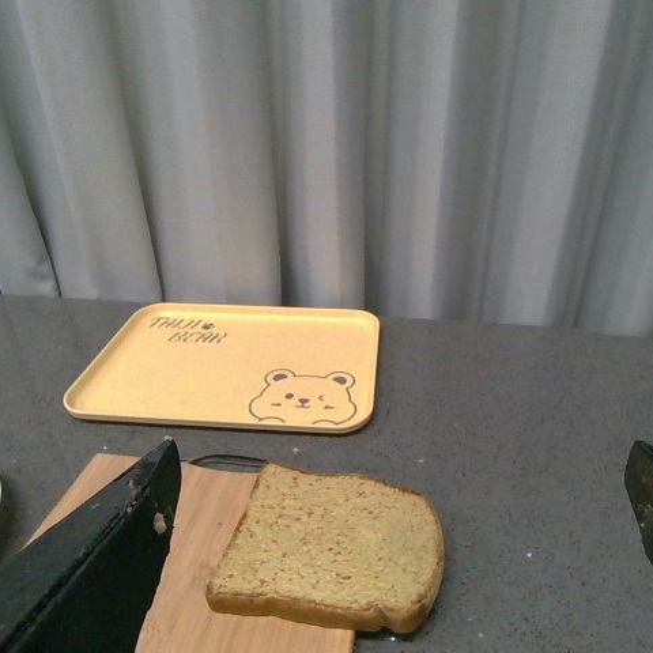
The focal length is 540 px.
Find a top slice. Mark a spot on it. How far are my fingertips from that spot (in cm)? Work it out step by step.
Where the fingertips would meet: pixel (390, 454), depth ≈ 10.0 cm
Top slice: pixel (329, 550), depth ≈ 36.6 cm
Ahead = object depth − fingertip depth = 36.6 − 10.0 = 26.6 cm
Right of the fingertips ≈ -2.0 cm
Down from the fingertips ≈ 12.4 cm
Total distance = √(ahead² + right² + down²) = √(26.6² + (-2.0)² + 12.4²) = 29.4 cm
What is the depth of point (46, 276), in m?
0.755
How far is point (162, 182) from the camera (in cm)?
66.4
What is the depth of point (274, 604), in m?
0.337
